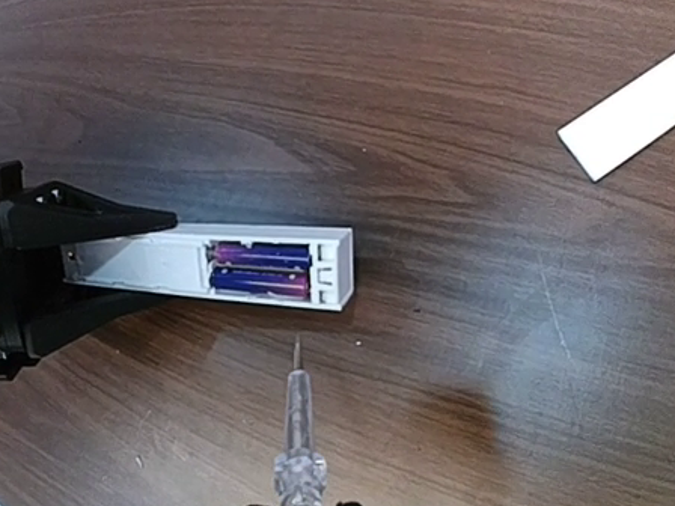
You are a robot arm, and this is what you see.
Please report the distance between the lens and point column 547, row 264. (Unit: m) 0.209
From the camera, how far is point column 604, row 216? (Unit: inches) 8.1
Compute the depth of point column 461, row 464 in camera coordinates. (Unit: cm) 20.0
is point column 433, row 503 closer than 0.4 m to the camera Yes
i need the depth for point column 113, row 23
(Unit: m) 0.344
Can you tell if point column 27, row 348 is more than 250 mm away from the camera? No
